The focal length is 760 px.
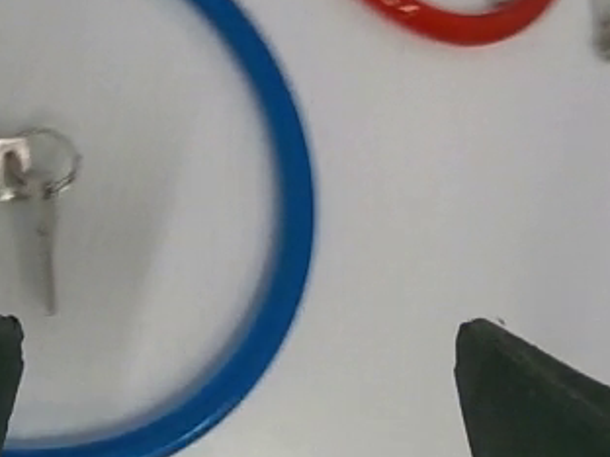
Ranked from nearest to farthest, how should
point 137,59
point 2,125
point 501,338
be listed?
1. point 501,338
2. point 2,125
3. point 137,59

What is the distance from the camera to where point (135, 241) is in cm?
23.6

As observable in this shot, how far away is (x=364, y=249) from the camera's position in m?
0.286

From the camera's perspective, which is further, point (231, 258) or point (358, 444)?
point (358, 444)

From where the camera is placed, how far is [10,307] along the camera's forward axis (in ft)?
0.701

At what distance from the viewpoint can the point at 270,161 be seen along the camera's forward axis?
0.867ft

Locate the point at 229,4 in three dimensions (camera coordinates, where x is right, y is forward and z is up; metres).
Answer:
(-0.025, 0.247, 0.073)

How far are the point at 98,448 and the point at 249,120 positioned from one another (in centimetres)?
11.7

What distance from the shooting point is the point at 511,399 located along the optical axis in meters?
0.123

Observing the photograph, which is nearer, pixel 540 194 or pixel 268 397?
pixel 268 397

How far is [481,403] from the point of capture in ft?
0.452

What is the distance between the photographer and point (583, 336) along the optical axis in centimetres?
35.4

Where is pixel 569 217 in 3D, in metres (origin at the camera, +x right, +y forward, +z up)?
(0.119, 0.352, 0.005)

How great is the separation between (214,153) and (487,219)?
129mm

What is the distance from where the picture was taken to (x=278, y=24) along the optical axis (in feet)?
0.884

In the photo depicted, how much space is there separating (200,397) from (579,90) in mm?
232

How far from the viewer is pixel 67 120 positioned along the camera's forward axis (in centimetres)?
22.5

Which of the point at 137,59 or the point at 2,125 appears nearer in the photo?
the point at 2,125

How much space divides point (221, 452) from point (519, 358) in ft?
0.496

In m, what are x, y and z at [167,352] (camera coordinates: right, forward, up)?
(-0.044, 0.240, -0.040)

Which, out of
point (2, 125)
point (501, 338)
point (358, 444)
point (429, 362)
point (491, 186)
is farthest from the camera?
point (491, 186)

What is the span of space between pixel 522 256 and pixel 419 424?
8.9 cm

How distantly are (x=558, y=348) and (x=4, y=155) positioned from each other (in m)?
0.248
